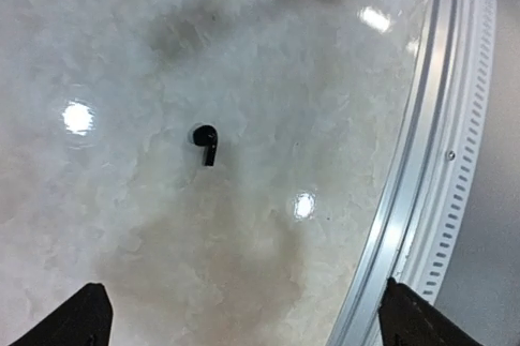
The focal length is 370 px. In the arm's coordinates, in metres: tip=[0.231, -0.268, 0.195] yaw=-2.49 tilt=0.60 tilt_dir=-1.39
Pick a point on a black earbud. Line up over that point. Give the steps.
Black earbud: pixel (205, 136)
Going straight down, the gripper lands at: (174, 212)
Offset right in the picture ≈ 0.022 m
Offset up in the picture ≈ 0.057 m
Picture right, in the arm's axes = (cos(yaw), sin(yaw)) = (cos(-2.49), sin(-2.49)) = (-0.795, -0.606)
Picture up, in the arm's axes = (-sin(yaw), cos(yaw)) = (0.606, -0.795)
Move = offset right × picture right + offset up × picture up = 0.022 × (-0.795, -0.606) + 0.057 × (0.606, -0.795) = (0.017, -0.059) m
New position = tip + move = (0.231, -0.268) + (0.017, -0.059) = (0.248, -0.327) m
Length of the move = √(0.017² + (-0.059)²) = 0.061 m
Lined up before moving (within 0.02 m)? 0.061 ≥ 0.02, so no
